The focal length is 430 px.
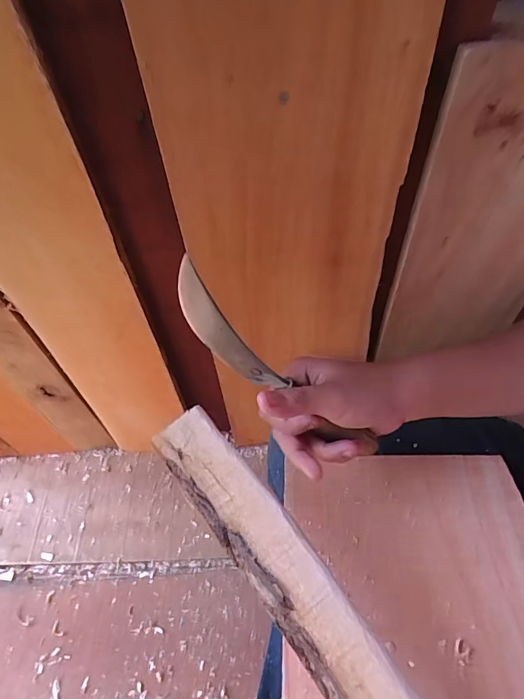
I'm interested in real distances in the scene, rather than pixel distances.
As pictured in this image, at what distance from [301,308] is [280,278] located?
0.043 metres

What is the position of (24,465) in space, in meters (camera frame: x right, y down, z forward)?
(-0.353, 0.173, 0.641)

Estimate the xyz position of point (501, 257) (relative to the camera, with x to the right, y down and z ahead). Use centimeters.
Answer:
(20.6, -7.8, 37.2)

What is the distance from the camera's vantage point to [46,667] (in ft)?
1.601

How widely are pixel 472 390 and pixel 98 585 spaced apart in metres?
0.504

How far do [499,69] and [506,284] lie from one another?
0.193 m

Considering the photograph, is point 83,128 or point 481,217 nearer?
point 83,128

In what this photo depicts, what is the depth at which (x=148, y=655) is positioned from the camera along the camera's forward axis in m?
0.491

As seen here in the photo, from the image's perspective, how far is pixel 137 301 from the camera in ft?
1.291

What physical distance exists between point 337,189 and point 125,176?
0.152 metres

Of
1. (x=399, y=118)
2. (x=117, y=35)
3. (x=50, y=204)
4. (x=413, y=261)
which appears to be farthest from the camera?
(x=413, y=261)

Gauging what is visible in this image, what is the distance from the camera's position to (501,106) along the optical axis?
274 millimetres

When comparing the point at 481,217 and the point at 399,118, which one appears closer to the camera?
the point at 399,118

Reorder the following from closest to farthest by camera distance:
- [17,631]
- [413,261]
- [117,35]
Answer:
1. [117,35]
2. [413,261]
3. [17,631]

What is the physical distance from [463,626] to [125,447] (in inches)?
19.17

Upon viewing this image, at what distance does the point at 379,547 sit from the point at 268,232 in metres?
0.267

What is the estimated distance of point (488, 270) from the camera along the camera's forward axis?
38.1cm

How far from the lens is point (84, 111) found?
0.282m

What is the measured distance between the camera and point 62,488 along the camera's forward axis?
2.007ft

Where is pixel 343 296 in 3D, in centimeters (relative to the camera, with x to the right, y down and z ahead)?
(7.5, -4.8, 39.8)

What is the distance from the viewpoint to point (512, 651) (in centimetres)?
28.8

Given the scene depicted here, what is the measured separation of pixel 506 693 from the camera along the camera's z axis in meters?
0.276

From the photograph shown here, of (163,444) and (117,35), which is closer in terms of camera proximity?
(117,35)
